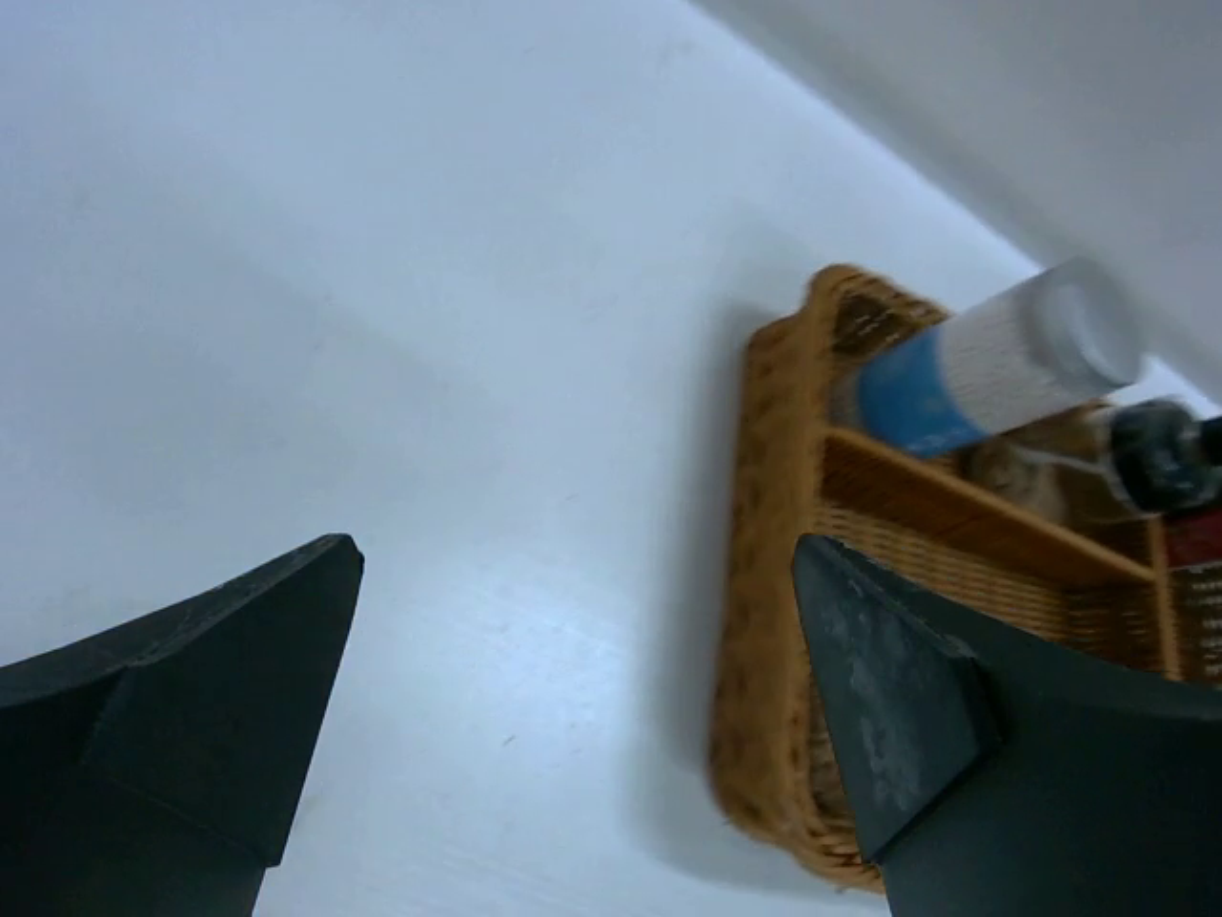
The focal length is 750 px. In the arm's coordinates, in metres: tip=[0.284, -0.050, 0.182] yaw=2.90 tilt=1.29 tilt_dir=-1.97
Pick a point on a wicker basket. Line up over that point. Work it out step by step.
Wicker basket: pixel (808, 476)
Spot straight below the gripper: (386, 653)
Gap right in the image: about 0.164 m
Gap up in the image: about 0.079 m
Image right, in the arm's axes = (cos(yaw), sin(yaw)) = (cos(2.90), sin(2.90)) = (-0.971, 0.239)
Image up, in the arm's axes = (-sin(yaw), cos(yaw)) = (-0.239, -0.971)
Move = gap right * image right + gap up * image up = 0.164 * (-0.971, 0.239) + 0.079 * (-0.239, -0.971) = (-0.178, -0.038) m
New position = tip + move = (0.284, -0.050) + (-0.178, -0.038) = (0.106, -0.088) m
Length of the move = sqrt((-0.178)^2 + (-0.038)^2) = 0.182 m
Lined up already (within 0.02 m)? 0.182 >= 0.02, so no
